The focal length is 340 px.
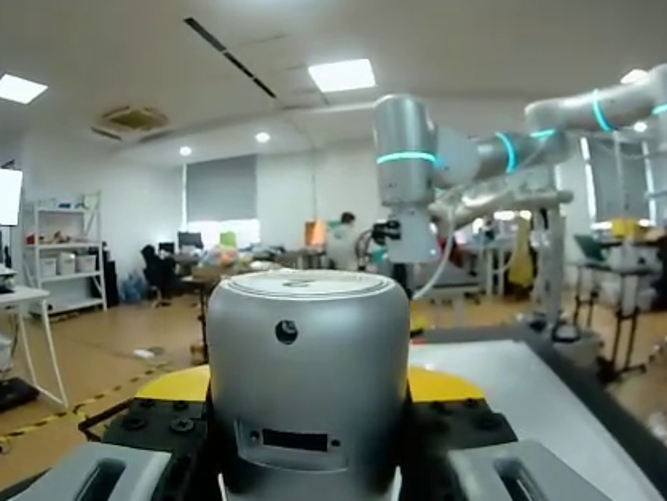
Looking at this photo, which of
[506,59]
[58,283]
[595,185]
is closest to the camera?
[506,59]

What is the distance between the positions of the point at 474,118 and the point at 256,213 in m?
3.748

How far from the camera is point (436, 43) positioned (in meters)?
2.504

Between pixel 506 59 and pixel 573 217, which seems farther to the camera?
pixel 573 217

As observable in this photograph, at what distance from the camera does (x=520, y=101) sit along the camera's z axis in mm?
3607

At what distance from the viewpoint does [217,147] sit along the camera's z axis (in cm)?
494.0

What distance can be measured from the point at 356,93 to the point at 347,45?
103.3cm

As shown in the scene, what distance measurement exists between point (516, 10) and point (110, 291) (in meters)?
6.024

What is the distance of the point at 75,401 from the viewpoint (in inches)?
60.32

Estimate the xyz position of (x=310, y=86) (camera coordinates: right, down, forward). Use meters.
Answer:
(-0.242, -1.795, 3.408)

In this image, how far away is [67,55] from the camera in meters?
1.852

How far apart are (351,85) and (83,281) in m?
4.555

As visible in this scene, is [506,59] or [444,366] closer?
[444,366]

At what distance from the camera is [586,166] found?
467.8cm

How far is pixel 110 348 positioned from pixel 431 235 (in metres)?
3.204

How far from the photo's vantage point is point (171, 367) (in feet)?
7.808

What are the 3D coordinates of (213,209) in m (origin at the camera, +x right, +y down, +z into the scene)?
(-2.078, -0.686, 5.558)

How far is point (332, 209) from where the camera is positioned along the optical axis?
5.361 metres

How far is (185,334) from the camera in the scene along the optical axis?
3291 mm

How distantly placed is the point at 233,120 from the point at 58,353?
11.456 ft

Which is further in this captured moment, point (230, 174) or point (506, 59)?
point (230, 174)

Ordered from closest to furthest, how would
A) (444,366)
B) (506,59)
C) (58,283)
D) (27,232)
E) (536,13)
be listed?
1. (444,366)
2. (536,13)
3. (506,59)
4. (27,232)
5. (58,283)

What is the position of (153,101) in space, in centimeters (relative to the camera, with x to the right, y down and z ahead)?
(-205.6, -168.9, 321.1)
